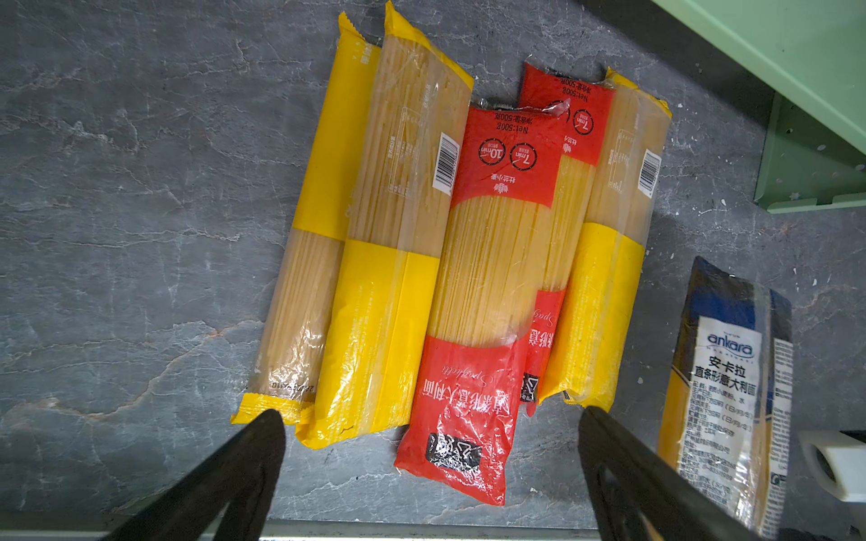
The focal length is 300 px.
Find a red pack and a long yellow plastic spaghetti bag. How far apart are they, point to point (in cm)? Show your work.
Red pack: pixel (458, 440), depth ≈ 22.5 cm
Long yellow plastic spaghetti bag: pixel (422, 87), depth ≈ 20.7 cm
Difference across the image ≈ 23.8 cm
Depth difference = 22.5 − 20.7 = 1.8 cm
Distance = √(difference across the image² + depth difference²) = √(23.8² + 1.8²) = 23.9 cm
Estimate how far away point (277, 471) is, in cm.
9.3
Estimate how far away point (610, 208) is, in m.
0.271
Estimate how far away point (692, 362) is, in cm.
22.4
